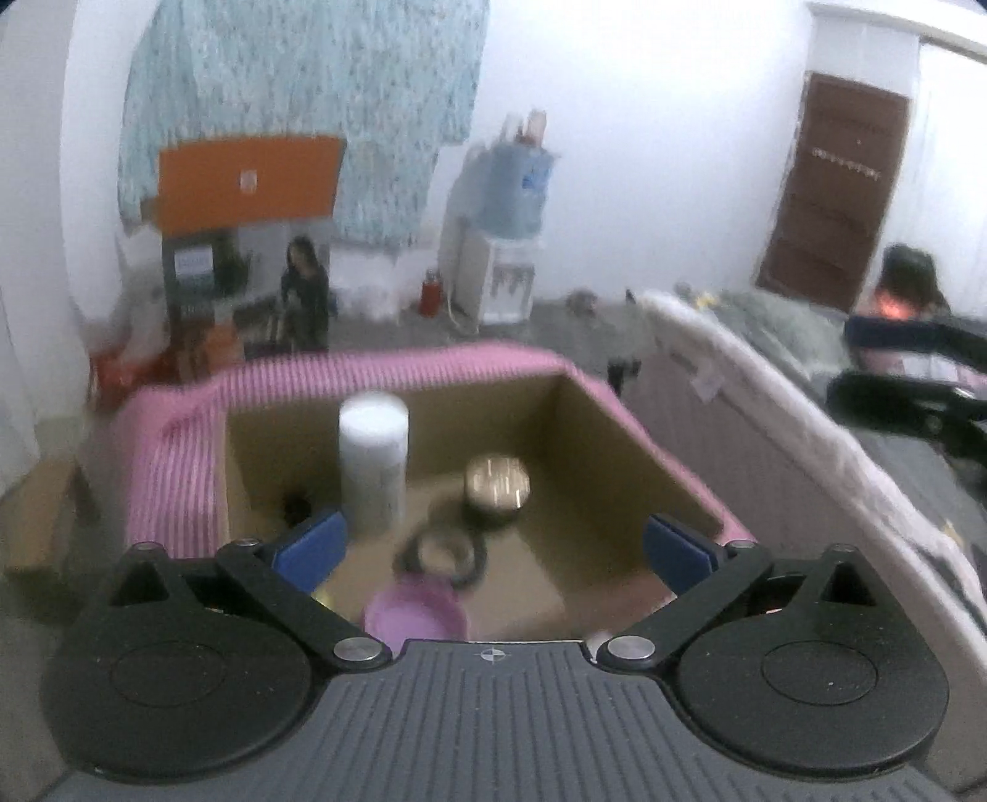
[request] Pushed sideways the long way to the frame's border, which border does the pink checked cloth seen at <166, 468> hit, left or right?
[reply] right
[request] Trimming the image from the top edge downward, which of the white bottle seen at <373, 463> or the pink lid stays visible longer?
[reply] the pink lid
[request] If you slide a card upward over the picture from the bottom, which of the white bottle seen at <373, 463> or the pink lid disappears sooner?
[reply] the pink lid
